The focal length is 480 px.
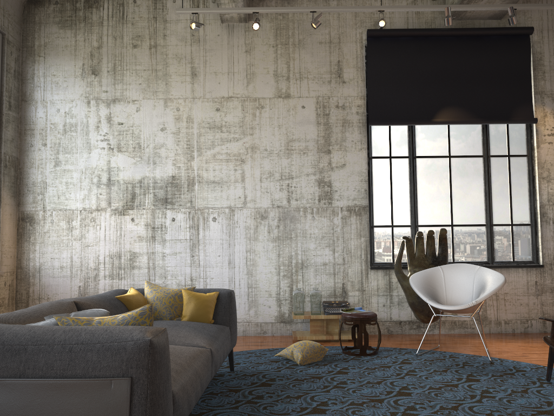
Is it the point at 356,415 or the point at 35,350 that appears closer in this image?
the point at 35,350

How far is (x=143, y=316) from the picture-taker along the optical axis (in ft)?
7.53

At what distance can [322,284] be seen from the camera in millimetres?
6983

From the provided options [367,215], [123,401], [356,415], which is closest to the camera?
[123,401]

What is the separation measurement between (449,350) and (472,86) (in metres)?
3.93

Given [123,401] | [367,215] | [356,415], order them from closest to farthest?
[123,401], [356,415], [367,215]

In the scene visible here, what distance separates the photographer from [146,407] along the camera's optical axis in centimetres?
196

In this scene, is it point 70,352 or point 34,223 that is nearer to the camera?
point 70,352

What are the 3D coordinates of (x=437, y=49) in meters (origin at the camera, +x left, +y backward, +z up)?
(-2.41, -7.18, 2.61)

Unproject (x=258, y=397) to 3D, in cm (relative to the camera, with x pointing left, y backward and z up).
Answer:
(15, -389, -141)

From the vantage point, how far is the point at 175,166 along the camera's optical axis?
711cm

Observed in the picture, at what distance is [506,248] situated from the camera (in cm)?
712

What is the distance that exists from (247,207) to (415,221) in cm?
250

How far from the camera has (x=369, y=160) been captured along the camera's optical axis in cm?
718

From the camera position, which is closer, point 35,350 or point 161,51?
point 35,350

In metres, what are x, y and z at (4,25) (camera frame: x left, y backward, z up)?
(3.86, -6.80, 2.81)

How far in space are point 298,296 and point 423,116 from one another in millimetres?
3259

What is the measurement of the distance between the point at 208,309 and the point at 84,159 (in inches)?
155

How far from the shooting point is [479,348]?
5.82 metres

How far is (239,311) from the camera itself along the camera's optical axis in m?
6.96

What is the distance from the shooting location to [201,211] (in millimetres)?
7063

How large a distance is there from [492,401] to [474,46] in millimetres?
5457

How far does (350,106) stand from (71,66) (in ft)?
13.9
